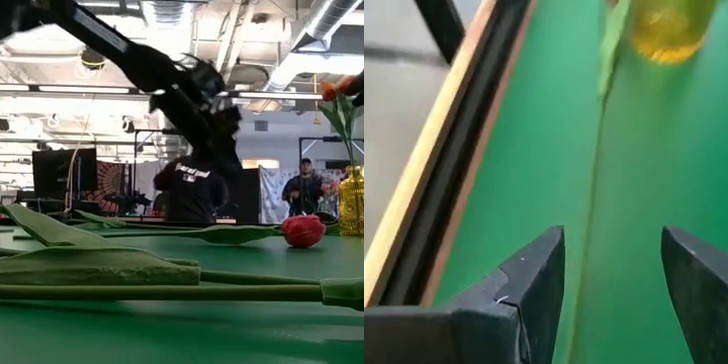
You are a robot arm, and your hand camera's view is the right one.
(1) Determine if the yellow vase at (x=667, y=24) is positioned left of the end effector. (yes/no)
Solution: no
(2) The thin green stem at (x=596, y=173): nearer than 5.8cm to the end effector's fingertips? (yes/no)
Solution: no
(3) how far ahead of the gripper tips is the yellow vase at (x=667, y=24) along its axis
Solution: The approach-axis offset between the TCP and the yellow vase at (x=667, y=24) is 171mm.
